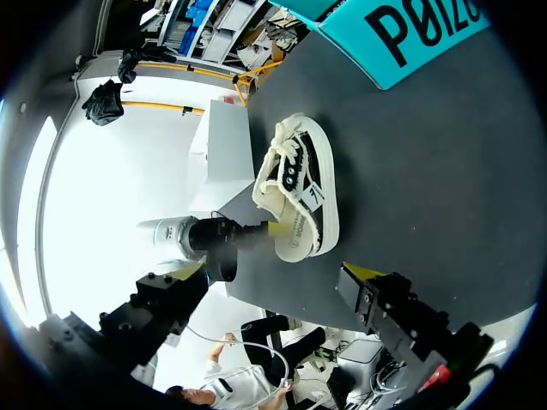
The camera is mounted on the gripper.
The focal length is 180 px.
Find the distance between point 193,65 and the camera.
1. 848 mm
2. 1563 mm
2.
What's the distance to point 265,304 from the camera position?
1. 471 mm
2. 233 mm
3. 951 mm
1.
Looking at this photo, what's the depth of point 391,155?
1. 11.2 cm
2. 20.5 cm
2.
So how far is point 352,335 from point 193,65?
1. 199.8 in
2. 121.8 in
2.
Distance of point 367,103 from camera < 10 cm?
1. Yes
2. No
2.
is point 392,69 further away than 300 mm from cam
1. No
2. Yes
1.
